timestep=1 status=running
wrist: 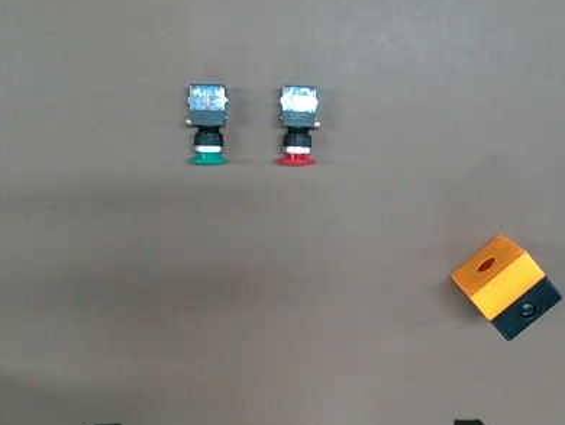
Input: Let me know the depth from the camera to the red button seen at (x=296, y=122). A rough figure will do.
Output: 0.56 meters from the camera.
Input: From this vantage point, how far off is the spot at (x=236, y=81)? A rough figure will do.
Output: Roughly 0.58 meters.
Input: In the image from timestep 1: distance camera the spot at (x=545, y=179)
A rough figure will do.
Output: About 0.58 meters.
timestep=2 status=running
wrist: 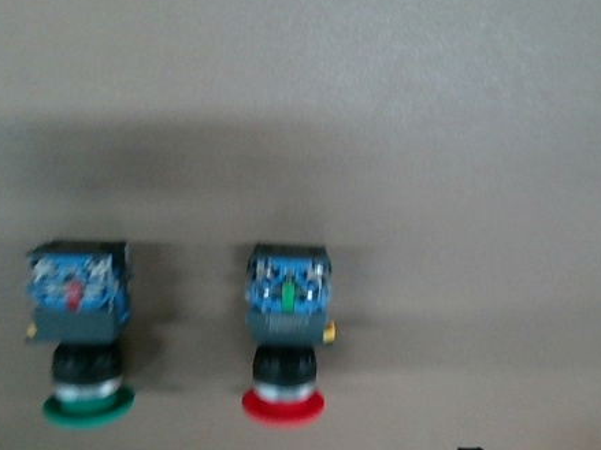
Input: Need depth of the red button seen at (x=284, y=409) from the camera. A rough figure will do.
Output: Somewhere near 0.24 meters.
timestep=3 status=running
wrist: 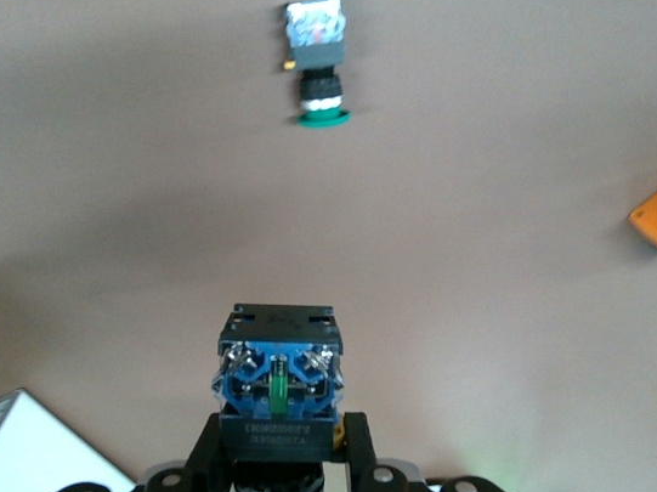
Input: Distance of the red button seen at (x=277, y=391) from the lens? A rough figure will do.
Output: Roughly 0.13 meters.
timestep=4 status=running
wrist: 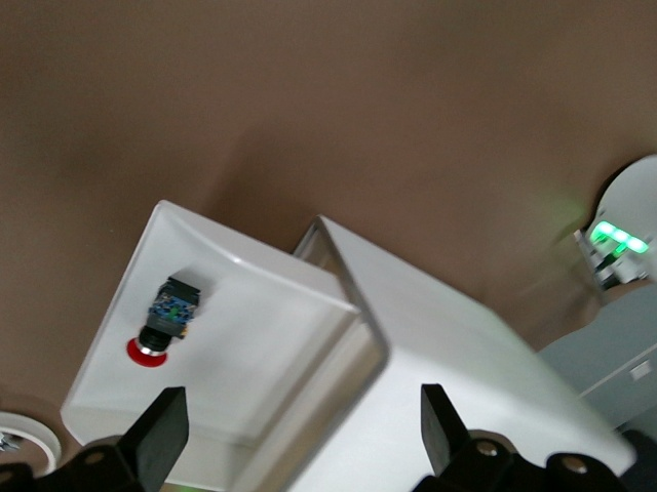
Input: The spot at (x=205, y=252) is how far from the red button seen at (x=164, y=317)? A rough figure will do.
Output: The distance is about 0.07 meters.
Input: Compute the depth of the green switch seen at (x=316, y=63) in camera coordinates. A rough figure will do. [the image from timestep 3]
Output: 0.30 meters, roughly.
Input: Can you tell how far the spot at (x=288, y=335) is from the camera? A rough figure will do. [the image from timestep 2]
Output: The spot at (x=288, y=335) sits about 0.23 meters away.
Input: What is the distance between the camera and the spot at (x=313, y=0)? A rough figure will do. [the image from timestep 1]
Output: Close to 0.56 meters.
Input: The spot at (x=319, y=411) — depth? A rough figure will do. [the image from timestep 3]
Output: Around 0.13 meters.
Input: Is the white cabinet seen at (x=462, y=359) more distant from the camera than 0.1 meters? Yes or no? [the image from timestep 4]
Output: yes
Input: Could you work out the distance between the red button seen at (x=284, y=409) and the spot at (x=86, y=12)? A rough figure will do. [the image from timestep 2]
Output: It comes to 0.19 meters.
